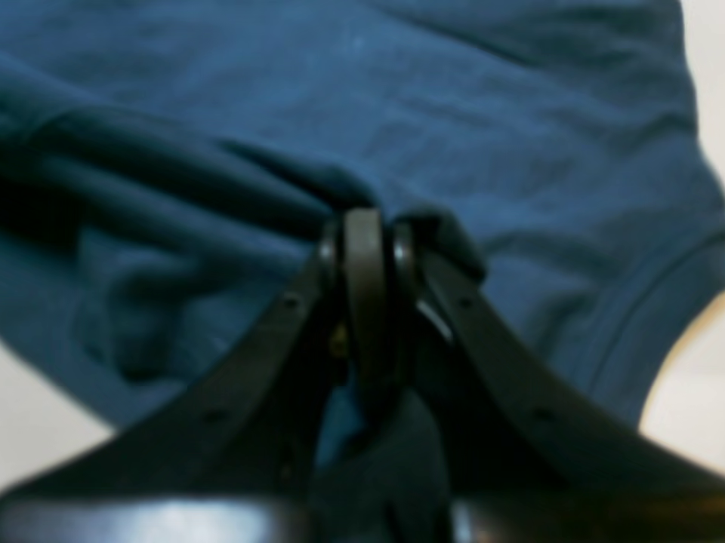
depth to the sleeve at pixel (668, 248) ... 17.3 cm
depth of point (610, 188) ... 18.7 cm
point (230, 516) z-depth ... 3.6 cm
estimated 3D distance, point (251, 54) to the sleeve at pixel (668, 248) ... 21.2 cm
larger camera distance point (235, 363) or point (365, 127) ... point (365, 127)
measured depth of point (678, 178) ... 18.8 cm
